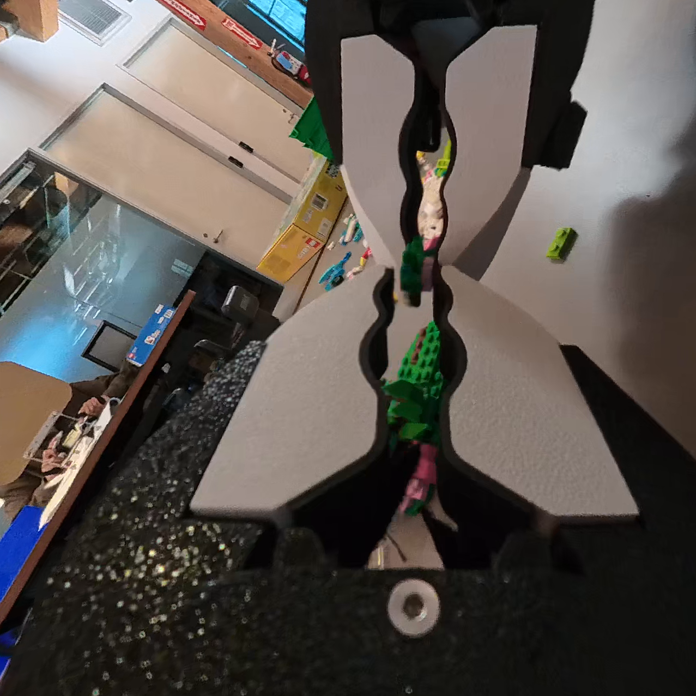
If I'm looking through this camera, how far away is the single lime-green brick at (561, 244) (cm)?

19.0 cm

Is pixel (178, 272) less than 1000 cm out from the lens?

yes

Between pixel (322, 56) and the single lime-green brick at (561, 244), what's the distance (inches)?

5.1 in

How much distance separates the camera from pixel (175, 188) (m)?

4.278 m

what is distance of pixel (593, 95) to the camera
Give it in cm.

22.5 cm

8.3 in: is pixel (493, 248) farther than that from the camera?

no

